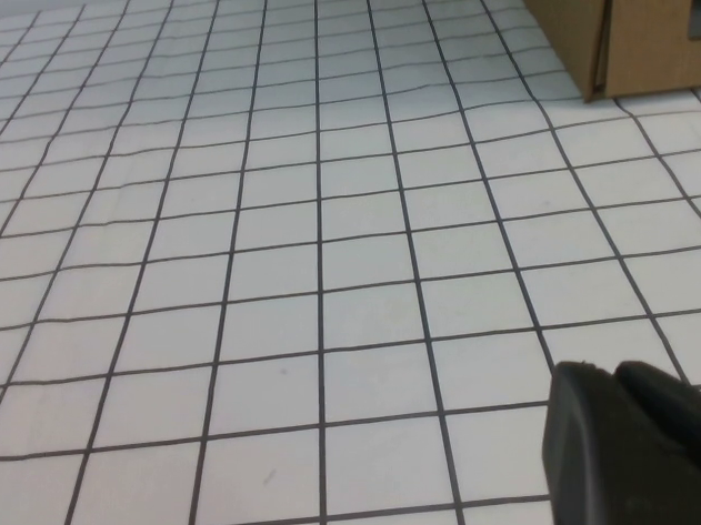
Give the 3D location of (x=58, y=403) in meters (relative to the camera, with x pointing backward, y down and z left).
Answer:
(-0.270, 0.057, 0.117)

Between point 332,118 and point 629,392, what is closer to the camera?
point 629,392

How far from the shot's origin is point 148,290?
31.7cm

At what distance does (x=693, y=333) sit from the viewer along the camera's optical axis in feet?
0.873

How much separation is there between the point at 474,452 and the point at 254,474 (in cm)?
7.8

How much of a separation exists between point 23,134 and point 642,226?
383 mm

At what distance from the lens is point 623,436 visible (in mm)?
87

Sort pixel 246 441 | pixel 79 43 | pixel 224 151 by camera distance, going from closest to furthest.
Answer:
pixel 246 441
pixel 224 151
pixel 79 43

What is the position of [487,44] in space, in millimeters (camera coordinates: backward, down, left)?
(-482, -154, -96)

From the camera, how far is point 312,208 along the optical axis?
0.355 meters

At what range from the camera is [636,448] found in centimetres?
8.4

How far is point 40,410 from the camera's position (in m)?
0.268

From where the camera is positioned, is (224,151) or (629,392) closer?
(629,392)

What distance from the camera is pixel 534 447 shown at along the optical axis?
235 mm

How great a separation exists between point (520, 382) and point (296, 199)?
0.162 m

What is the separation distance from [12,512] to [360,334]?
0.143 meters

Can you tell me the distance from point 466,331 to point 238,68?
306 mm

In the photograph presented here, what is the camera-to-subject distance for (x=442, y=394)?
0.255 meters

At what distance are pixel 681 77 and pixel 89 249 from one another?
13.17 inches

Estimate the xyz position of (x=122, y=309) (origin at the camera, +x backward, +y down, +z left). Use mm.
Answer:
(-309, 21, 105)

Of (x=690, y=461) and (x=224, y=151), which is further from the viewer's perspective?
(x=224, y=151)

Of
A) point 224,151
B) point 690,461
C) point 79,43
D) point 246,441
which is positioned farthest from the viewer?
point 79,43

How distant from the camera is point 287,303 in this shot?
30.1cm
